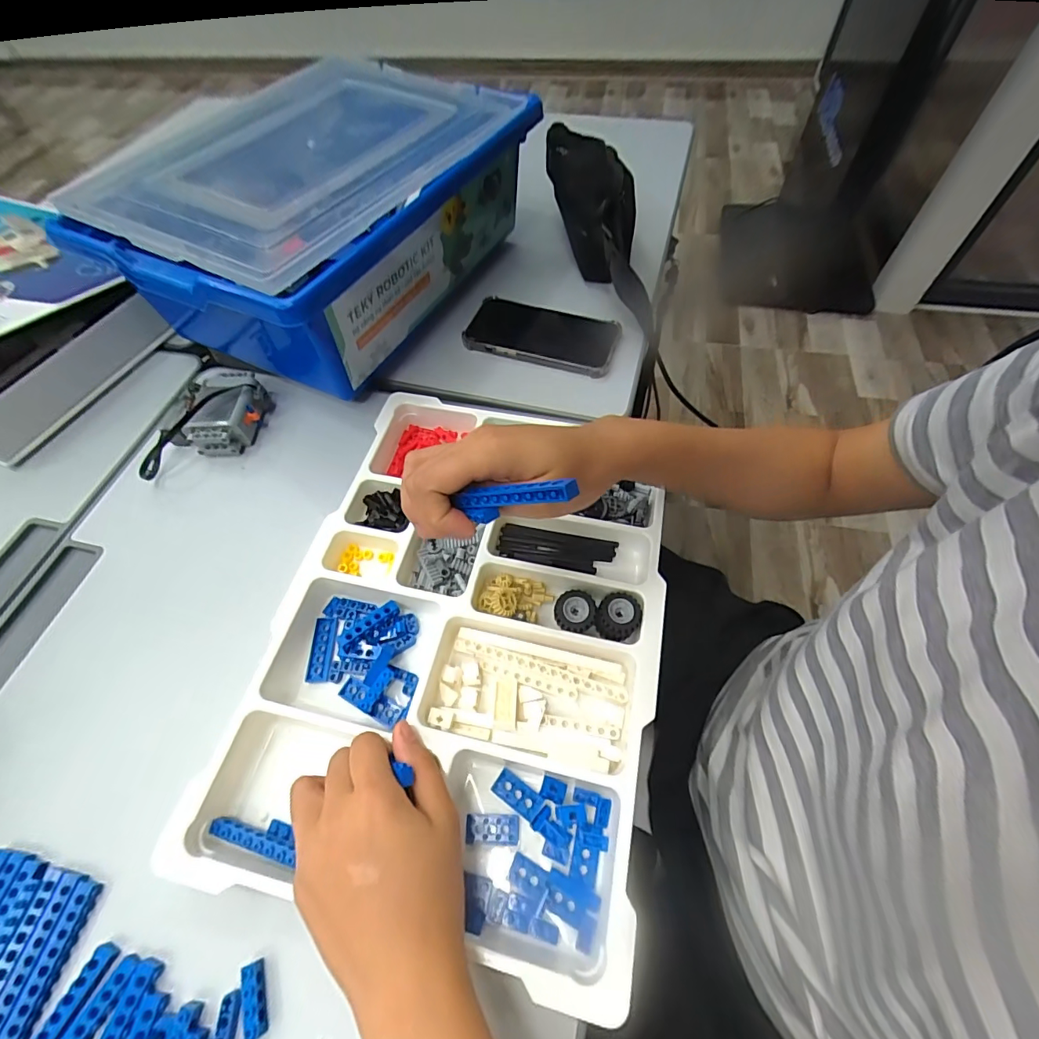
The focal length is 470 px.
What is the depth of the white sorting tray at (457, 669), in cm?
35.2
